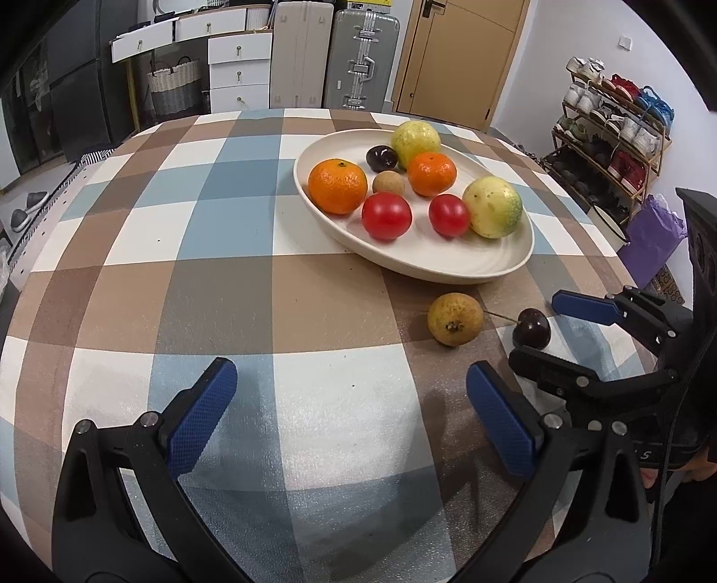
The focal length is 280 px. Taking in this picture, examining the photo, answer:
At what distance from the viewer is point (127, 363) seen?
0.402ft

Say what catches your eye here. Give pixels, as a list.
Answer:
- shoe rack [610,135]
- purple bag [654,233]

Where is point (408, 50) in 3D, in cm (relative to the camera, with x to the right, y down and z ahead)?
(46.8, -187.5, 160.6)

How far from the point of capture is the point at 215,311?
0.518 ft

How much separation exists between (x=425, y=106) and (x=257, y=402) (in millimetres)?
2615

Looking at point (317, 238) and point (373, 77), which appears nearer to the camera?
point (317, 238)

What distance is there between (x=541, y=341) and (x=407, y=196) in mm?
178

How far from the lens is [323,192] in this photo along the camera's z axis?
0.653 ft

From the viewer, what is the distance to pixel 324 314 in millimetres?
169

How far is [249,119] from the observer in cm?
35.7

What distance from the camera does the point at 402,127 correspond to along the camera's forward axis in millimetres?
261

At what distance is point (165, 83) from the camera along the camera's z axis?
110.4 centimetres

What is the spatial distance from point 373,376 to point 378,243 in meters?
0.10

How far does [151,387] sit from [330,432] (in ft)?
0.34

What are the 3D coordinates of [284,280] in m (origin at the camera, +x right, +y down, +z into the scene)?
(-0.044, -0.001, 0.181)

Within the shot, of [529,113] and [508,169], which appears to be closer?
[508,169]

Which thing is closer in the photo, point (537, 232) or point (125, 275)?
point (125, 275)

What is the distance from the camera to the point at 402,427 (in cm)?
13.1
